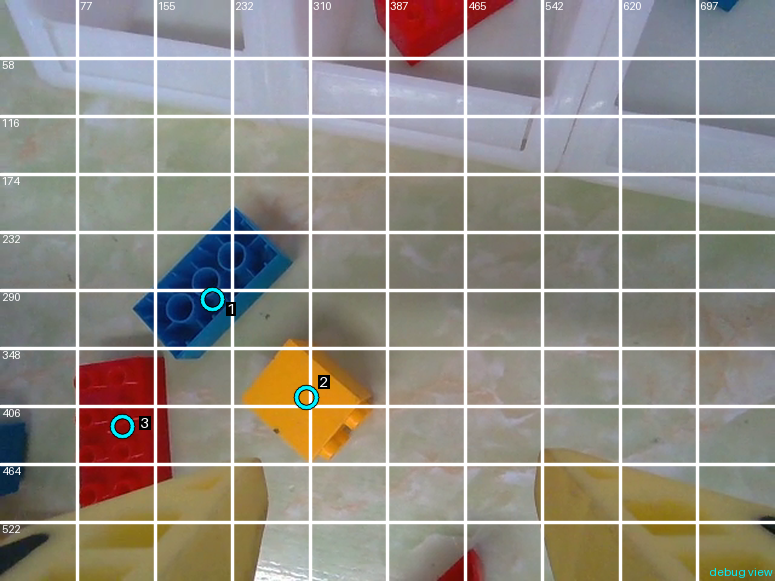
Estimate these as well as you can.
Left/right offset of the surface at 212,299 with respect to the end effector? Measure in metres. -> left by 0.081
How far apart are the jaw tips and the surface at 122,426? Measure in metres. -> 0.166
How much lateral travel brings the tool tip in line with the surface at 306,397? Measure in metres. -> left by 0.035
